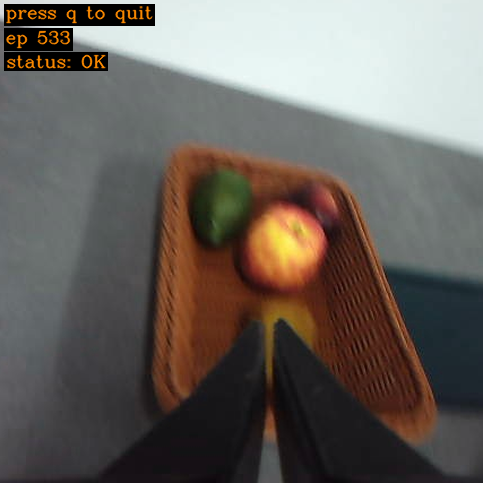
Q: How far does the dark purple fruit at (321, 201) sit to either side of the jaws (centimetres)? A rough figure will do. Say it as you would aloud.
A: Five centimetres to the right
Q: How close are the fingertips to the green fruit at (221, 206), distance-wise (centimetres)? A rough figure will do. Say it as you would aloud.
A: Thirty-three centimetres
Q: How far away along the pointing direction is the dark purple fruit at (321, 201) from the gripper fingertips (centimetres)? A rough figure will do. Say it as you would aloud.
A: Thirty-four centimetres
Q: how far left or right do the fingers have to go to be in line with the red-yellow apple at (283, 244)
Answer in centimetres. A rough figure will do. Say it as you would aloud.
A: One centimetre to the right
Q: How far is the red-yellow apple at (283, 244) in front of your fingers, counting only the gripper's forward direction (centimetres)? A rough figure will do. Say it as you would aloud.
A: Twenty-seven centimetres
